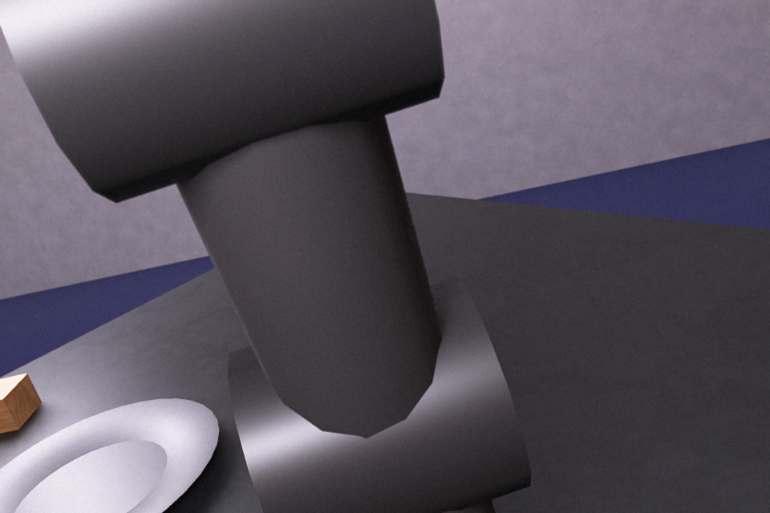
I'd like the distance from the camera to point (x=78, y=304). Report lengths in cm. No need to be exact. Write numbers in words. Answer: three hundred sixty-nine centimetres
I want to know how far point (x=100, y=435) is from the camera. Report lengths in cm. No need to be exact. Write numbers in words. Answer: seventy-eight centimetres
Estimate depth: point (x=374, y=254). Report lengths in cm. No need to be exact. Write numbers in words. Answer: twenty-eight centimetres
